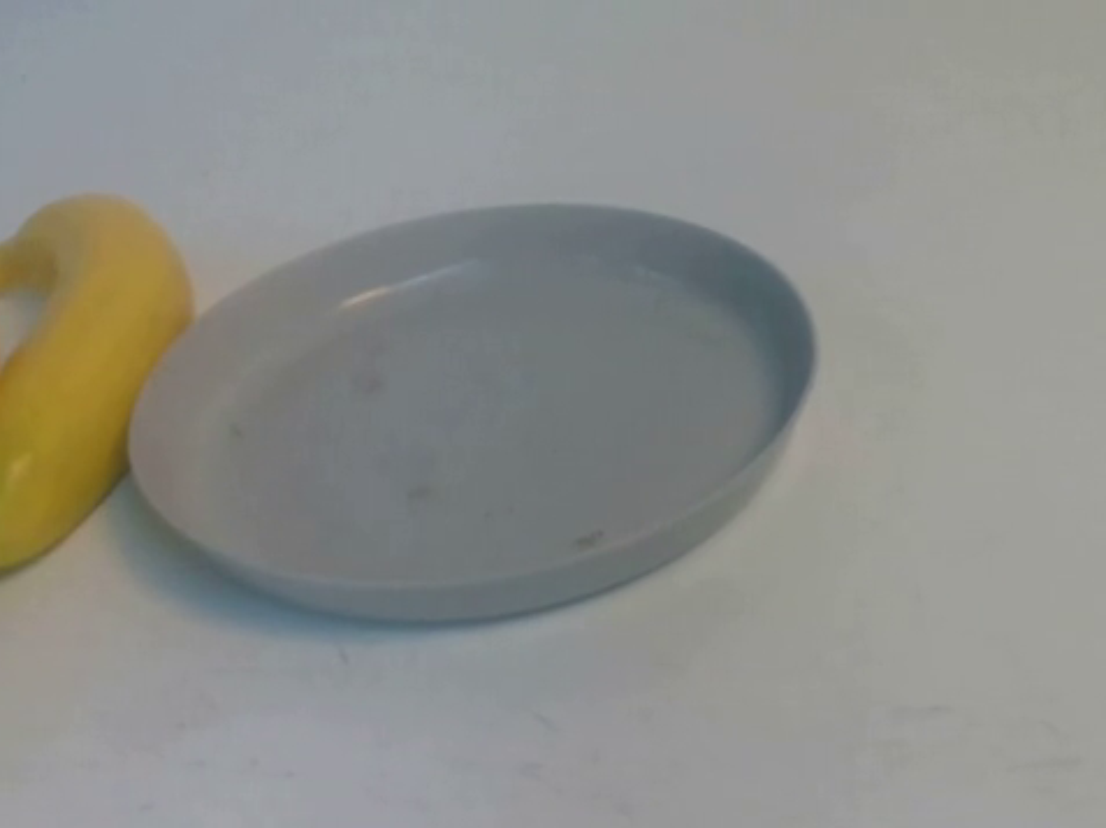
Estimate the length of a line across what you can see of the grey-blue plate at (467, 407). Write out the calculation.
Real span ~ 19.0 cm
Edge pixels: (131, 459), (812, 374)
Apparent span = sqrt((812 - 131)**2 + (459 - 374)**2) = 686 px
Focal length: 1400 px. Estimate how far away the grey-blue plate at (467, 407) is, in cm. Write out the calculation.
Depth = focal length * real span / apparent span = 1400 * 19.0 / 686 = 38.8 cm
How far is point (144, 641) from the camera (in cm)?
35.9
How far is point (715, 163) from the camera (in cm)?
53.4
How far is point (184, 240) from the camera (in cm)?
52.6
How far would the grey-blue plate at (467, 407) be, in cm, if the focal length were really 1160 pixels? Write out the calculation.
Depth = focal length * real span / apparent span = 1160 * 19.0 / 686 = 32.1 cm
